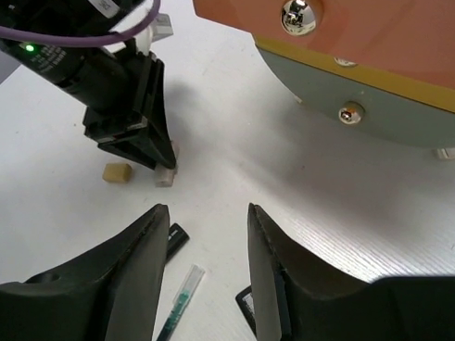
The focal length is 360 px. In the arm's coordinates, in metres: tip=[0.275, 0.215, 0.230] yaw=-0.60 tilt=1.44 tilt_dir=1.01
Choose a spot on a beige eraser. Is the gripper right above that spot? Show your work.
Beige eraser: at (118, 172)
Spot straight below the gripper: (295, 311)
Offset right in the picture ≈ -0.201 m
Offset up in the picture ≈ 0.174 m
Picture right, in the arm's axes = (cos(yaw), sin(yaw)) = (cos(-0.60), sin(-0.60)) = (0.825, -0.565)
Picture up, in the arm's axes = (-sin(yaw), cos(yaw)) = (0.565, 0.825)
Move = offset right × picture right + offset up × picture up = -0.201 × (0.825, -0.565) + 0.174 × (0.565, 0.825) = (-0.068, 0.257) m
Target = tip + move = (0.275, 0.215) + (-0.068, 0.257) = (0.207, 0.472) m
Distance to move = √((-0.068)² + 0.257²) = 0.266 m
Lined up (within 0.02 m)? 0.266 ≥ 0.02, so no
